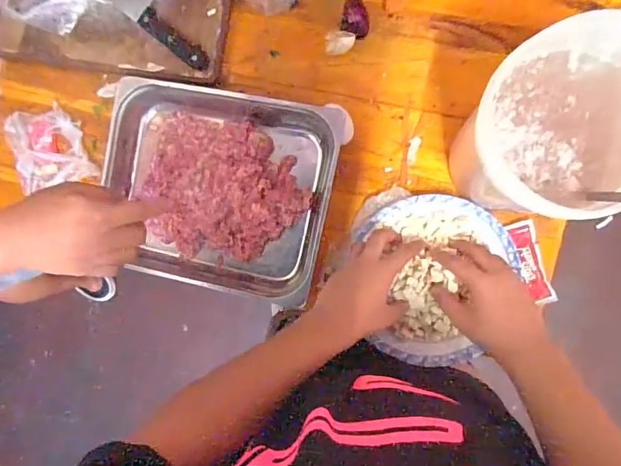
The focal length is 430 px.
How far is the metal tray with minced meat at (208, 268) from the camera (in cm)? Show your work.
Endpoints: (104, 153), (328, 207)
True size ≈ 31.6 cm
Size in the image = √((328 - 104)² + (207 - 153)²) = 230 px
Depth = focal length · true size / size in the image = 430 · 31.6 / 230 = 59.1 cm
